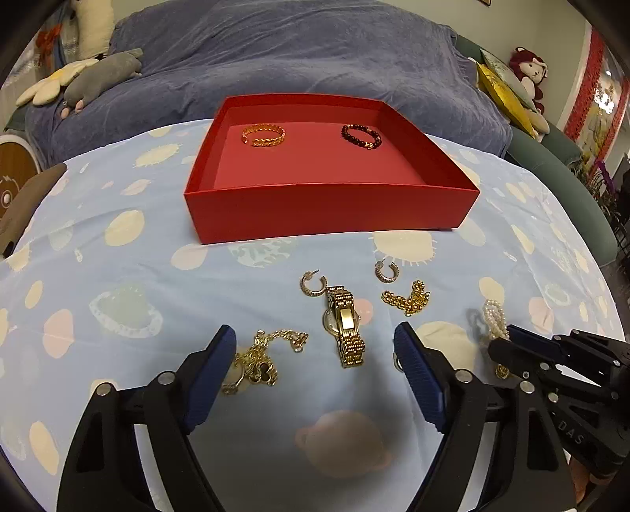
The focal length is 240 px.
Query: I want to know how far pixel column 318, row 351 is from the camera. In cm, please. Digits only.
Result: 13.8
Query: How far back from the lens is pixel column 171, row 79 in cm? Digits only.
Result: 55.4
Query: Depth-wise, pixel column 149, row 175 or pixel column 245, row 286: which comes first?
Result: pixel column 245, row 286
